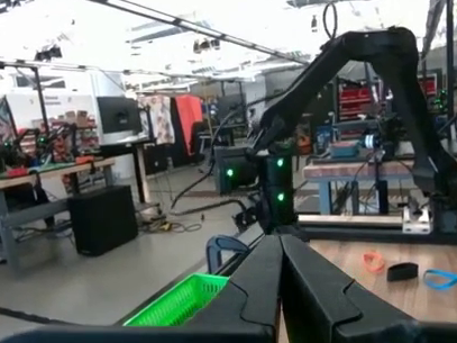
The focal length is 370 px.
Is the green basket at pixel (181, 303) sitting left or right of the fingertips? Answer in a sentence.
I'm going with left.

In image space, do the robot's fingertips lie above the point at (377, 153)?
No.

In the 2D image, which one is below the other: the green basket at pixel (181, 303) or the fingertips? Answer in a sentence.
The green basket at pixel (181, 303) appears below the fingertips in the 2D image.

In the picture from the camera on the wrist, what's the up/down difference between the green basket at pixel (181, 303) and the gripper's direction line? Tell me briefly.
About 269 mm down.

